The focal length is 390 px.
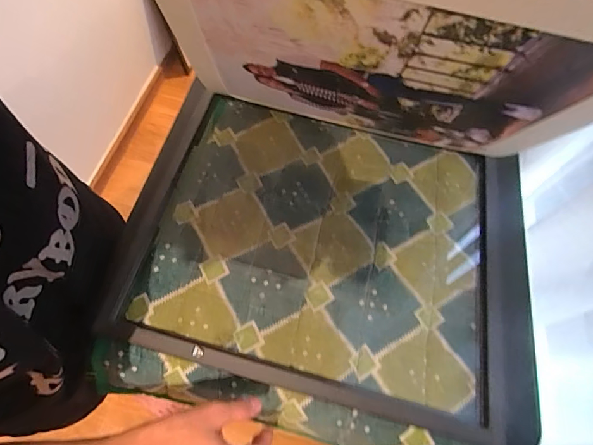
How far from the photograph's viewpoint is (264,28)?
1.277 ft

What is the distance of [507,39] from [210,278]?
42.7 centimetres

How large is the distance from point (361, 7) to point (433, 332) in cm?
41.3

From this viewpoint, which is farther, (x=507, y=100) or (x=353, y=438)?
(x=353, y=438)

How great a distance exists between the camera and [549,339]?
1.852ft

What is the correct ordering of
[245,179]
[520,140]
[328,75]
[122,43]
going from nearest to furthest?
[328,75], [520,140], [245,179], [122,43]

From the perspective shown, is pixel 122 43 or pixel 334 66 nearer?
pixel 334 66

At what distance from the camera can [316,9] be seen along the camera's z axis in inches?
13.42

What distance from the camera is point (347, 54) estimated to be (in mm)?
400

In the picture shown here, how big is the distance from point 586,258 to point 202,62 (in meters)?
0.574

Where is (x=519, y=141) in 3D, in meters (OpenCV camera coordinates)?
(0.292, -0.108, 0.533)

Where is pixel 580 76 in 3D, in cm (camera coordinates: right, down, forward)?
(24.0, -12.4, 34.5)

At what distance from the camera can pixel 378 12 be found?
0.326 meters

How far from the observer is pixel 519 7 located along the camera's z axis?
0.284 m

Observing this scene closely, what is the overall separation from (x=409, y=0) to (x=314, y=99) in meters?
0.259

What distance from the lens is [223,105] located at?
2.259 feet

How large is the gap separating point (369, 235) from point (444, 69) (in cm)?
27.3

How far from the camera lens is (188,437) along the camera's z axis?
0.373 m

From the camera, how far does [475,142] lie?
0.578 m

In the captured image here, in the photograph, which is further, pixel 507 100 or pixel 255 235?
pixel 255 235

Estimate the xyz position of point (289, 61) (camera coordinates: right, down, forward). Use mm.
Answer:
(-9, -189, 449)

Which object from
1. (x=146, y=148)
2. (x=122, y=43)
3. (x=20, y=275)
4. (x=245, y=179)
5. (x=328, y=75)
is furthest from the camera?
(x=146, y=148)

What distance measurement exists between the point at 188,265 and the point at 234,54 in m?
0.289
